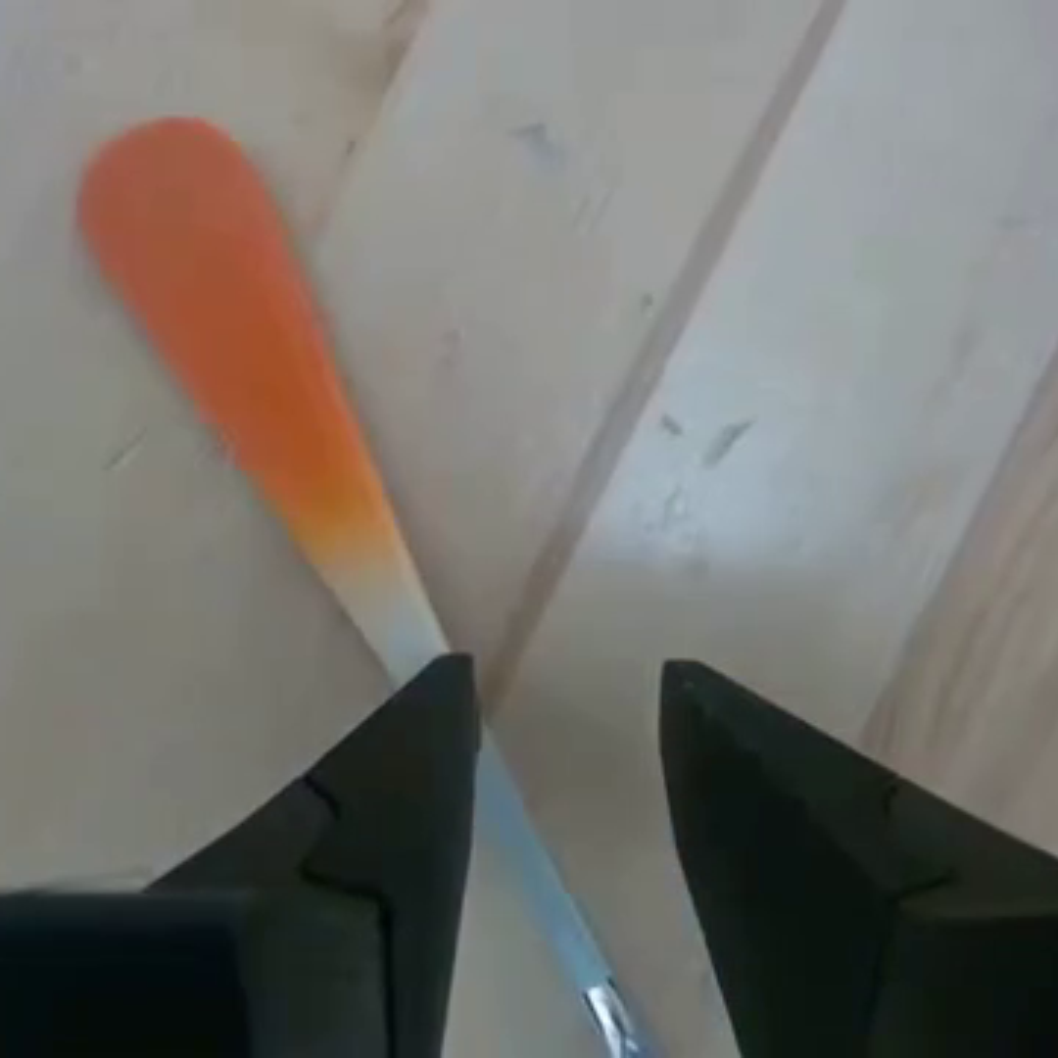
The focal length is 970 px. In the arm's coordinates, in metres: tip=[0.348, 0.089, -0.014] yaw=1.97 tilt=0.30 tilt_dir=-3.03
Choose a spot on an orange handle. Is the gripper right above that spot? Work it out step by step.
Orange handle: pixel (227, 324)
Going straight down, the gripper lands at: (572, 697)
Gap right in the picture: about -0.038 m
Gap up in the picture: about 0.042 m
Picture right, in the arm's axes = (cos(yaw), sin(yaw)) = (cos(1.97), sin(1.97)) = (-0.389, 0.921)
Picture up, in the arm's axes = (-sin(yaw), cos(yaw)) = (-0.921, -0.389)
Move = gap right * picture right + gap up * picture up = -0.038 * (-0.389, 0.921) + 0.042 * (-0.921, -0.389) = (-0.024, -0.051) m
Target = tip + move = (0.348, 0.089) + (-0.024, -0.051) = (0.324, 0.038) m
Distance to move = sqrt((-0.024)^2 + (-0.051)^2) = 0.056 m
Lined up (within 0.02 m)? 0.056 >= 0.02, so no
